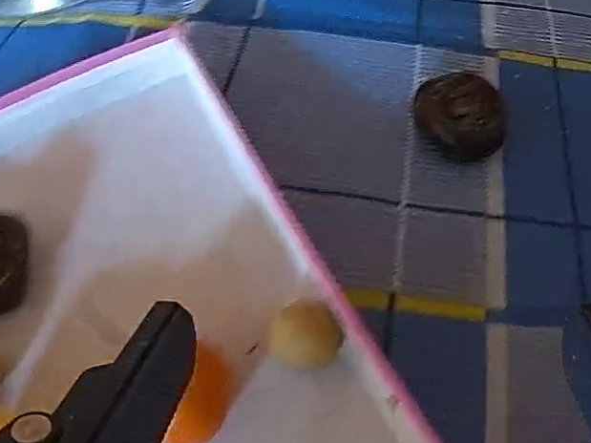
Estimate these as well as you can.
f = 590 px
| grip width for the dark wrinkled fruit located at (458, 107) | 1.7 inches |
